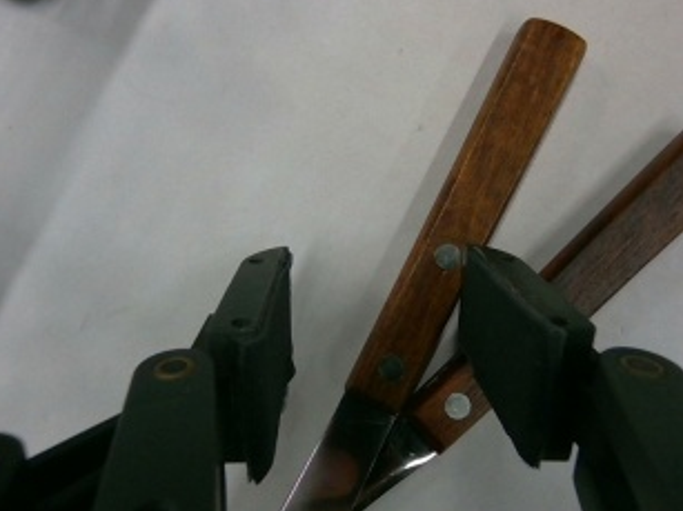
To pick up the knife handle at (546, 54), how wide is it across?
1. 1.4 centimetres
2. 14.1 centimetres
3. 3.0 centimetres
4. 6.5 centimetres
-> 1. 1.4 centimetres
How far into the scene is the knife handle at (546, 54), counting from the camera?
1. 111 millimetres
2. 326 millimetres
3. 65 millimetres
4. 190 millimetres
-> 1. 111 millimetres
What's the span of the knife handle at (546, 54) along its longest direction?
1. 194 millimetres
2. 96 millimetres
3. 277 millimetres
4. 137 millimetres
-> 2. 96 millimetres
